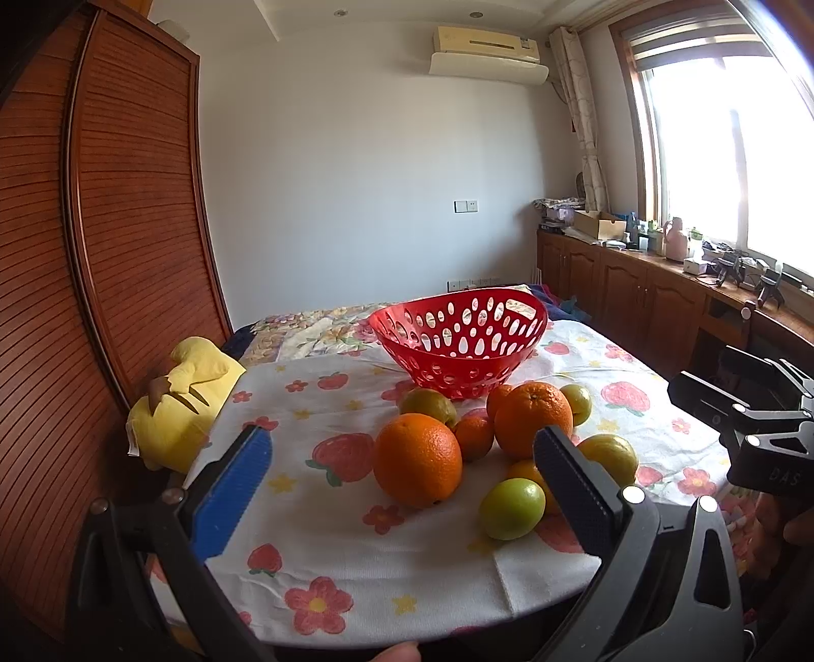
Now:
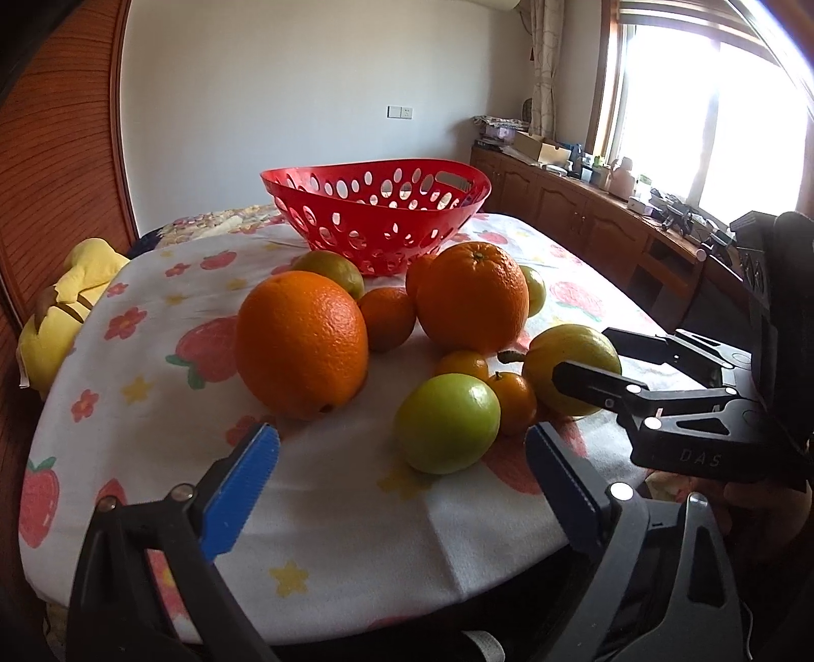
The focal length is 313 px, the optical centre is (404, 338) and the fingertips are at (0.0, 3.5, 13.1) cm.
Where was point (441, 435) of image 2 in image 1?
[508, 516]
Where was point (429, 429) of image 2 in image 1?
[500, 513]
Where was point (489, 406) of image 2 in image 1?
[538, 498]
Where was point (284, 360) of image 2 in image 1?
[412, 475]
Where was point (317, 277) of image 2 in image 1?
[427, 419]
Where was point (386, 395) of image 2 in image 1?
[474, 491]
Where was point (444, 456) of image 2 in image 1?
[509, 528]
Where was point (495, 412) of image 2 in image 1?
[541, 501]
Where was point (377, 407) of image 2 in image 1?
[468, 499]
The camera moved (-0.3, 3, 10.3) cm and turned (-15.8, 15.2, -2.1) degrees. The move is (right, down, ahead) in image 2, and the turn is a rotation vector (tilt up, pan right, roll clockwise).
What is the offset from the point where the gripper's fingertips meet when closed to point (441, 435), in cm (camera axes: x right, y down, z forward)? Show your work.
Match in image 1: (508, 516)
Lens distortion: too large to triangulate
Depth: about 13.8 cm
Right of the camera = (x - centre x) * depth / focal length = (441 - 404) * 13.8 / 313 = 1.6 cm
Down from the camera = (y - centre y) * depth / focal length = (435 - 338) * 13.8 / 313 = 4.3 cm
Offset = (right, down, depth) - fingertips = (1.6, 4.3, 13.8) - (0.0, 3.5, 13.1) = (1.6, 0.8, 0.7) cm
If I closed now, would that point be between the fingertips? maybe
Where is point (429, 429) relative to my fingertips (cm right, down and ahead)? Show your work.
Match in image 1: (500, 513)
Lens distortion: too large to triangulate
Depth: about 13.9 cm
Right of the camera: about 1.1 cm
Down from the camera: about 4.2 cm
Offset = (right, down, depth) - fingertips = (1.1, 4.2, 13.9) - (0.0, 3.5, 13.1) = (1.1, 0.7, 0.8) cm
If I closed now, would that point be between the fingertips? maybe
